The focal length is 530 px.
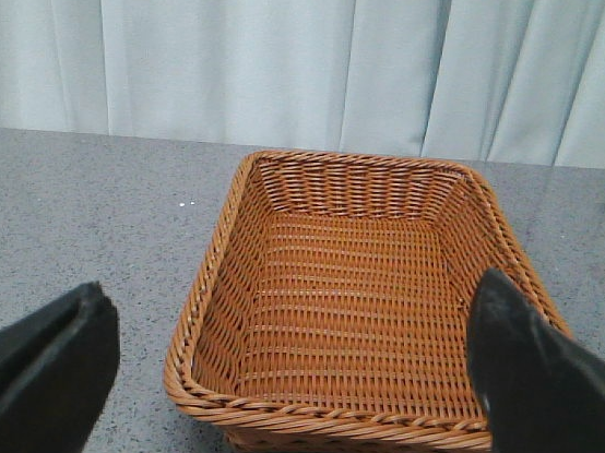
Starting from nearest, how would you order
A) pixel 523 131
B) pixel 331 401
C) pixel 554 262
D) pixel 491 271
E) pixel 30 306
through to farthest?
1. pixel 491 271
2. pixel 331 401
3. pixel 30 306
4. pixel 554 262
5. pixel 523 131

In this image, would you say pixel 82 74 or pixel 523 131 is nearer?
pixel 82 74

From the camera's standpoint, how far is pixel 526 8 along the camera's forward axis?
64.3 cm

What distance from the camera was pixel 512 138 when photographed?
0.731m

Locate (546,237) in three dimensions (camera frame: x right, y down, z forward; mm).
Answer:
(261, 11, 574)

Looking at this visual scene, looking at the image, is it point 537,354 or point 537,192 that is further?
point 537,192

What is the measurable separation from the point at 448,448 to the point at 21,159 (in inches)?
23.20

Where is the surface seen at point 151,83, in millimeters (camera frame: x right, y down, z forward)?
(-195, -185, 690)

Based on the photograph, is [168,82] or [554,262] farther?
[168,82]

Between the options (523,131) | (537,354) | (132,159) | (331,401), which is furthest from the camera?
(523,131)

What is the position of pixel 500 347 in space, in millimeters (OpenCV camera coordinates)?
(34, 21, 92)

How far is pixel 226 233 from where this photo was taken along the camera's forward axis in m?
0.418

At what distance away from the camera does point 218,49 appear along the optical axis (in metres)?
0.671

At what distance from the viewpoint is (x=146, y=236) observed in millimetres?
524

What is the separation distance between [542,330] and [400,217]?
48.2 centimetres

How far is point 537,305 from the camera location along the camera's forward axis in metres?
0.360

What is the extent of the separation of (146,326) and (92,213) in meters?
0.190

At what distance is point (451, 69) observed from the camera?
0.669 m

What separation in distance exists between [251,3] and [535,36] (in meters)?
0.350

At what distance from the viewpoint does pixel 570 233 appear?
587 millimetres

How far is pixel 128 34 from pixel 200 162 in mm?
177

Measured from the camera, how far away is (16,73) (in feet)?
2.252

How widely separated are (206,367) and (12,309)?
199mm
